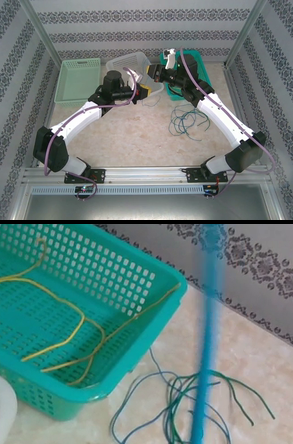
Report the depth value at the spot at pixel [94, 349]. Answer: 47.7 cm from the camera.
Distance from the spot at pixel [46, 271] to the teal basket seen at [167, 301]? Answer: Somewhere around 22.2 cm.
Estimate depth: the spot at pixel [86, 374]. Answer: The depth is 45.3 cm.
